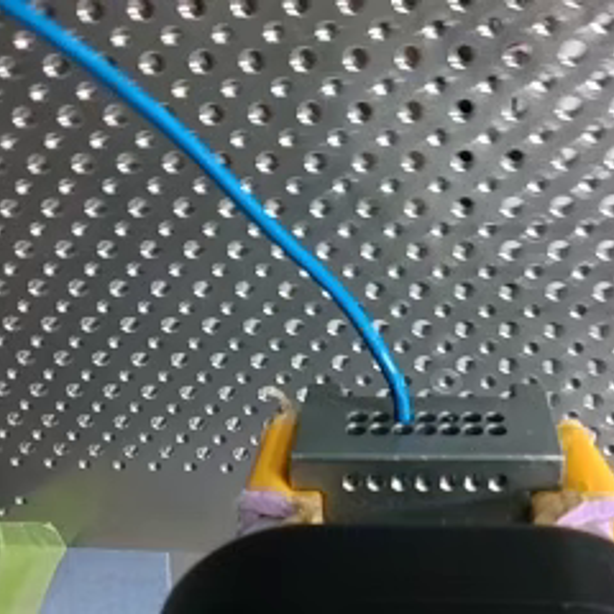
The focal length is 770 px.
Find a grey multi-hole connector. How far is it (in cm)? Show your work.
Location: (448, 469)
Opposite edges: (292, 455), (561, 455)
Size in pixels = 561 - 292 = 269 px
Real size: about 3.9 cm
Distance from the camera = focal length * real size / size in pixels = 770 * 3.9 / 269 = 11.2 cm
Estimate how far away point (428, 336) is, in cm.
35.0
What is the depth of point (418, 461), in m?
0.112
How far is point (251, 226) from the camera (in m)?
0.332
